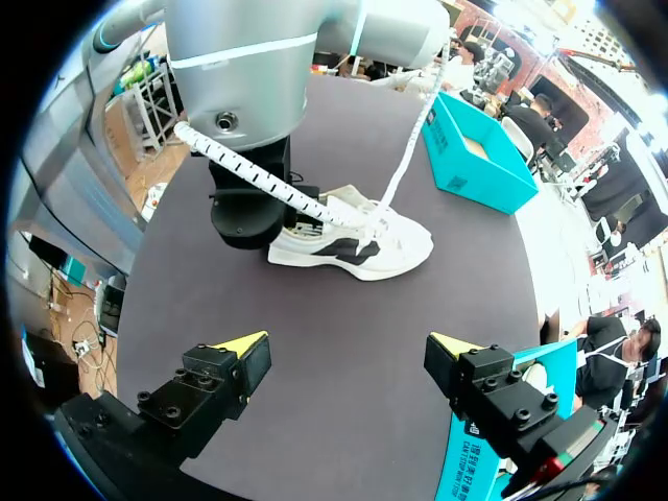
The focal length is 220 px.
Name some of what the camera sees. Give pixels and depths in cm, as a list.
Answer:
- sneaker [359, 245]: 31.3 cm

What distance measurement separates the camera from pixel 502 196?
48.5 cm

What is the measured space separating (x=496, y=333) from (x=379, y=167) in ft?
1.54

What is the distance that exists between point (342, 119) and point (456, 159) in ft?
1.12

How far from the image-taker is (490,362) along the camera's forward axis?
2.38 inches

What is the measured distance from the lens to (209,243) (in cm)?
33.3

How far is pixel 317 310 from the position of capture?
1.094ft

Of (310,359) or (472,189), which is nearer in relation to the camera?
(310,359)

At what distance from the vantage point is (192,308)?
11.21 inches

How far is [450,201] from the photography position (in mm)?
497

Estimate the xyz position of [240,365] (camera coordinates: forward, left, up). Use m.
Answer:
(0.074, 0.044, -0.044)

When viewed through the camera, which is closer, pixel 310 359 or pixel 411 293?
pixel 310 359

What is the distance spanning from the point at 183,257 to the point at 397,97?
0.91 meters

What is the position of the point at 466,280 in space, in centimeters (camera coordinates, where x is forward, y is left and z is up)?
(41.6, -24.7, -4.9)

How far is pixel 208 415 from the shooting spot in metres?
0.04

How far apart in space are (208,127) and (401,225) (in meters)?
0.30

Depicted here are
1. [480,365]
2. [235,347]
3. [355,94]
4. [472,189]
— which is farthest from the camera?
[355,94]

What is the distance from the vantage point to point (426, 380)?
1.046 ft
